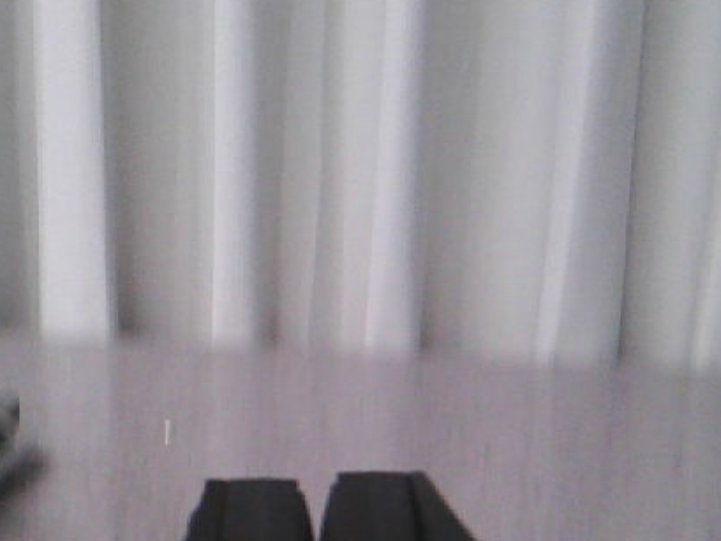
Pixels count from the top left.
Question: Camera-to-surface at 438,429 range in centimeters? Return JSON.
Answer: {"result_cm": 55.5}

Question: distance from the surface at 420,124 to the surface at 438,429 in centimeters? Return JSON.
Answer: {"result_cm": 26.2}

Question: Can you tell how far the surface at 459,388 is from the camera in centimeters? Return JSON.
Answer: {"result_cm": 64.3}

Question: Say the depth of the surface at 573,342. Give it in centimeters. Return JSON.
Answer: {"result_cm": 73.3}

